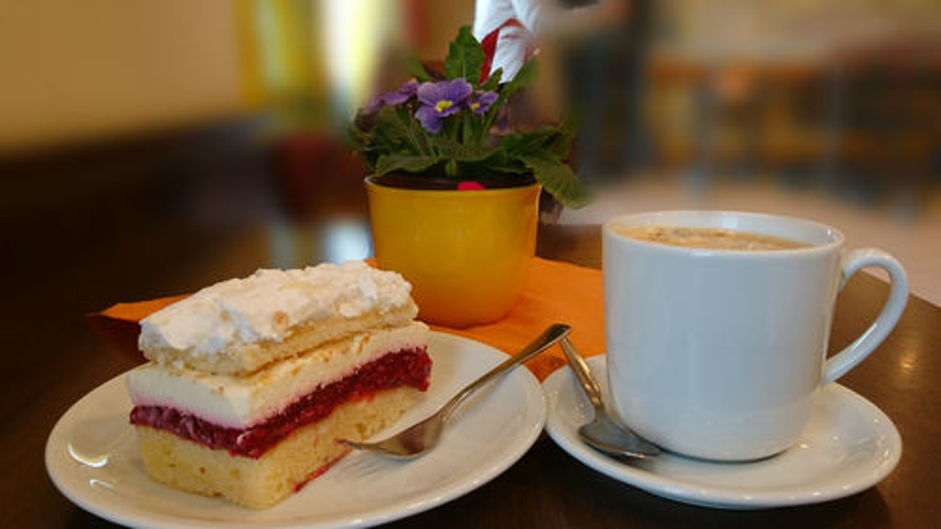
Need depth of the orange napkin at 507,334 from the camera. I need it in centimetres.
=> 45.8 cm
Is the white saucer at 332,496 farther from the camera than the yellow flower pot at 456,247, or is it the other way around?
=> The yellow flower pot
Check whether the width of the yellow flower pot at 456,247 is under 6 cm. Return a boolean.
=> False
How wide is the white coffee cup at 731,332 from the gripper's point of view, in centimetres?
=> 10.9 cm
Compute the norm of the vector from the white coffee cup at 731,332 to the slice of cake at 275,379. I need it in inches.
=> 6.6 in
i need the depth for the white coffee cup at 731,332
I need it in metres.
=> 0.293 m
